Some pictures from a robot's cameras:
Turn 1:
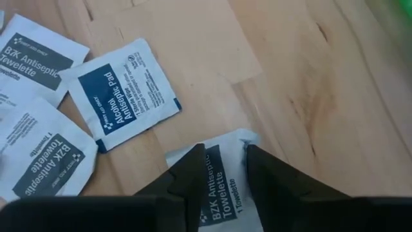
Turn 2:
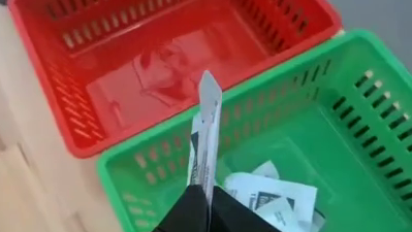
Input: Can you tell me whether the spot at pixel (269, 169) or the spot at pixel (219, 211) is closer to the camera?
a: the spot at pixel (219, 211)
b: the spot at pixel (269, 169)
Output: a
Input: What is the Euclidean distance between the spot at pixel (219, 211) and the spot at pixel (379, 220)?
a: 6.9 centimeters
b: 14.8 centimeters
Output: b
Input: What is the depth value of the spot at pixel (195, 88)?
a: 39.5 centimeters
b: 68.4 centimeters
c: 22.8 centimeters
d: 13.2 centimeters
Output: c
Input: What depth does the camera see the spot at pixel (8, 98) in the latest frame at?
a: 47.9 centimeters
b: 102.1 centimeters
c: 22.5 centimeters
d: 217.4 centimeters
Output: c
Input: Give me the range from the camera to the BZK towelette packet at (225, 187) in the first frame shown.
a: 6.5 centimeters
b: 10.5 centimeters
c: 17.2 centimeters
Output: b
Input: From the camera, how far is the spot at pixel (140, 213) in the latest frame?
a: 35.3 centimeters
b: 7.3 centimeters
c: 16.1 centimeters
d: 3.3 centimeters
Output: c
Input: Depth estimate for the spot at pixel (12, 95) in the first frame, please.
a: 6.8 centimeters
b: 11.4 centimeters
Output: b
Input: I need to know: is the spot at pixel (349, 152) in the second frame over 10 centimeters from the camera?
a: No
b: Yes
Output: b
